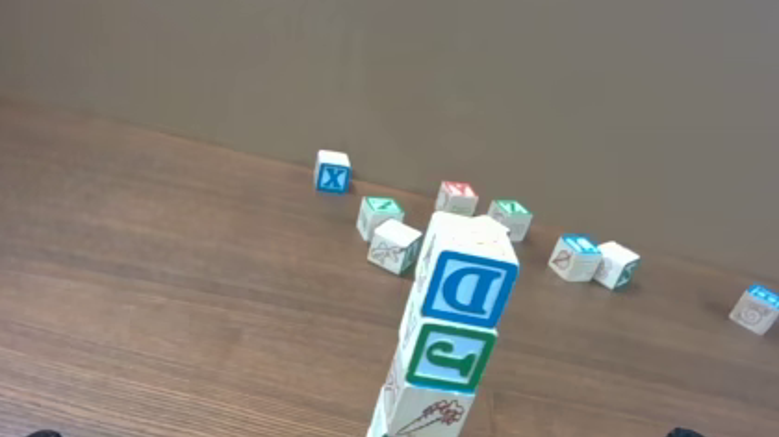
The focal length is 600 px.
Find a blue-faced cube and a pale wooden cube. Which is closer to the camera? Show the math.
Blue-faced cube: pixel (332, 171), depth ≈ 57.1 cm
Pale wooden cube: pixel (394, 249), depth ≈ 47.1 cm
Comparison: 47.1 < 57.1
Closer: pale wooden cube
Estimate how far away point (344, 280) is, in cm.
45.4
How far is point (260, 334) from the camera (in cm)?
38.0
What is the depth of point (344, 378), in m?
0.362
